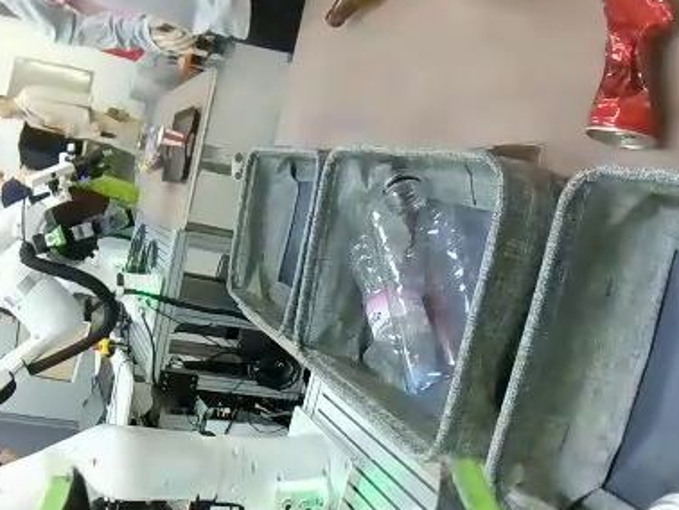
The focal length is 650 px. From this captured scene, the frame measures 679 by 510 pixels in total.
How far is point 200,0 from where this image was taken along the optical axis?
1.059 metres

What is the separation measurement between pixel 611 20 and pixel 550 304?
20.6 centimetres

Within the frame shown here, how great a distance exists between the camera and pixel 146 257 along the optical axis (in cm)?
257.9

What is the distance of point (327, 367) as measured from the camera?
24.89 inches

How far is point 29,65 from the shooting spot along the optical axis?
445.0 cm

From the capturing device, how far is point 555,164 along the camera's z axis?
510mm

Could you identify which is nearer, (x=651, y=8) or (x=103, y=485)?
(x=651, y=8)

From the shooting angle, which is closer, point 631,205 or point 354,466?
point 631,205

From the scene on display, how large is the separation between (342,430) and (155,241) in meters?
1.777

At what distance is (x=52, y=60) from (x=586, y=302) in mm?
4980

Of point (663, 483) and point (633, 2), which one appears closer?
point (663, 483)

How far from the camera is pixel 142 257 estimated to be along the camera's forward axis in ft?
8.532

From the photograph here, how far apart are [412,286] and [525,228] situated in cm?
18.0

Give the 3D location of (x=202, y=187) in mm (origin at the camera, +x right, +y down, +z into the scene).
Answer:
(-484, -244, 2264)

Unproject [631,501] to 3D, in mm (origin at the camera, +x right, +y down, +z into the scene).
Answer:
(193, 153, 369)

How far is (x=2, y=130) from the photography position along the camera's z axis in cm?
443.1

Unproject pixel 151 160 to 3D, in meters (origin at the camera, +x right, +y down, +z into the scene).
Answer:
(-0.831, -0.433, 2.801)

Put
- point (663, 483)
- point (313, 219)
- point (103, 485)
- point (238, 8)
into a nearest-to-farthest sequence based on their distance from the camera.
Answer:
point (663, 483), point (313, 219), point (103, 485), point (238, 8)

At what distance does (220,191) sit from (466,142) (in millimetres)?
1763

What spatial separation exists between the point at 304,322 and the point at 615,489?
0.386 meters

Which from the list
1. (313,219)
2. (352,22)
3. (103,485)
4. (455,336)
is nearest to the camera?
(455,336)

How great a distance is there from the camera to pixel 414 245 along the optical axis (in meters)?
0.609

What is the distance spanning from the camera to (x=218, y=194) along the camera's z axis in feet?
7.519
